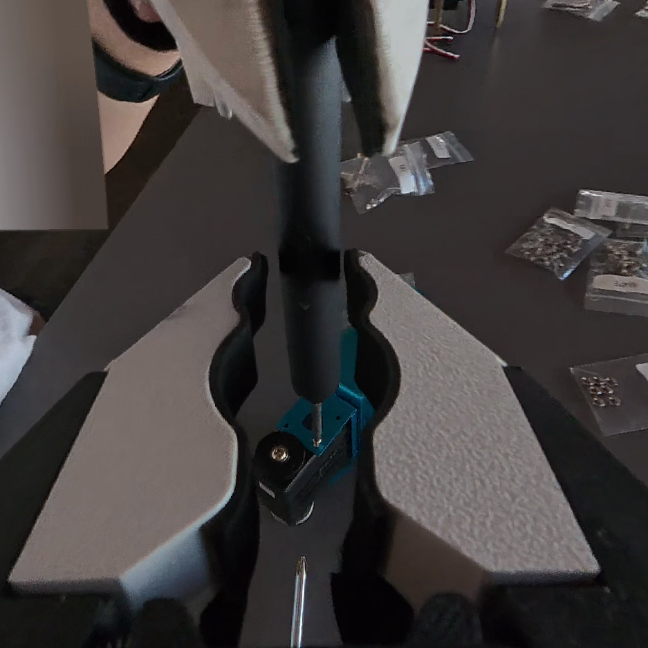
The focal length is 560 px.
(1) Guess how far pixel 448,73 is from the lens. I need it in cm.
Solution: about 49.4 cm
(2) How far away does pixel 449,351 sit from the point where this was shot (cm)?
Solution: about 9.9 cm
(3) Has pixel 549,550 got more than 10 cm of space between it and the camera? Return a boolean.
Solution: false
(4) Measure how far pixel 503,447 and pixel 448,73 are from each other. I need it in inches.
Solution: about 19.2 in
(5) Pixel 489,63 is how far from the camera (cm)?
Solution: about 50.3 cm
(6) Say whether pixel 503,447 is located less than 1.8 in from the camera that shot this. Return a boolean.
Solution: false
